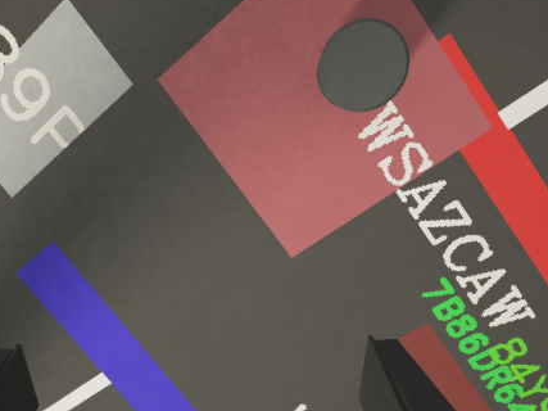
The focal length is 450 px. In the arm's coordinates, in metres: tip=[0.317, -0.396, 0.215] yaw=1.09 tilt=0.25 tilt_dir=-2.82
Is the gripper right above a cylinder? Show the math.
Cylinder: at (363, 64)
Where the gripper would land: (260, 217)
Offset right in the picture ≈ 0.038 m
Offset up in the picture ≈ 0.063 m
Picture right, in the arm's axes = (cos(yaw), sin(yaw)) = (cos(1.09), sin(1.09)) = (0.462, 0.887)
Picture up, in the arm's axes = (-sin(yaw), cos(yaw)) = (-0.887, 0.462)
Move = offset right * picture right + offset up * picture up = 0.038 * (0.462, 0.887) + 0.063 * (-0.887, 0.462) = (-0.038, 0.063) m
Target = tip + move = (0.317, -0.396) + (-0.038, 0.063) = (0.279, -0.333) m
Distance to move = sqrt((-0.038)^2 + 0.063^2) = 0.074 m
Lined up (within 0.02 m)? 0.074 >= 0.02, so no
